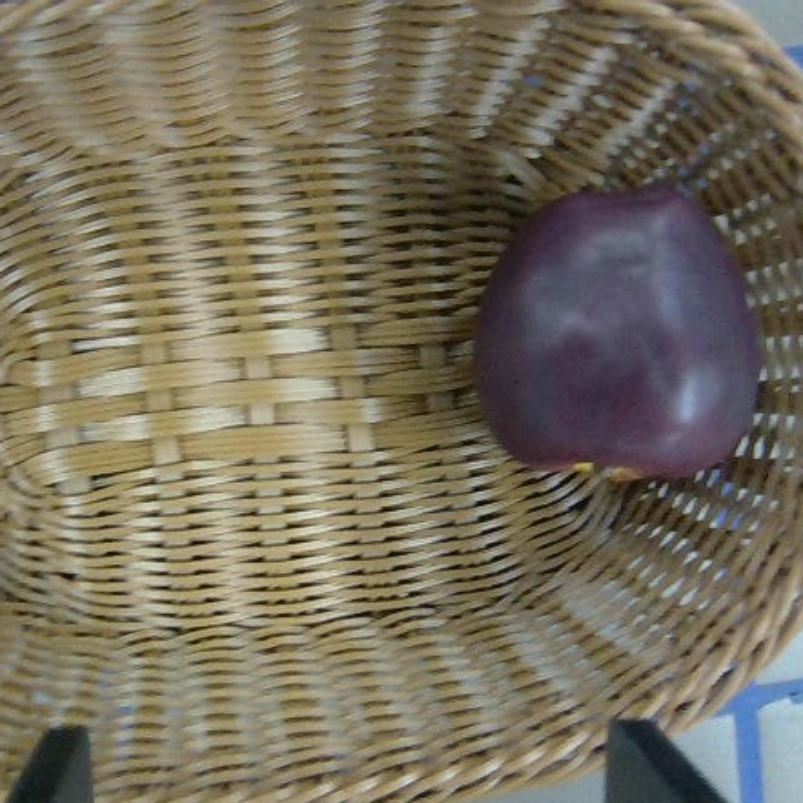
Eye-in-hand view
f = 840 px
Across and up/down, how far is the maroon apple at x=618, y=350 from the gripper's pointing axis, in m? 0.079 meters to the right and 0.076 meters up
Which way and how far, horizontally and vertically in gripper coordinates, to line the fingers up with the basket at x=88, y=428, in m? 0.078 meters to the left and 0.049 meters up
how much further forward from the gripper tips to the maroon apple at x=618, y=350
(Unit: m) 0.075 meters
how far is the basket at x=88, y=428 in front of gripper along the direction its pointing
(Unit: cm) 13.2 centimeters
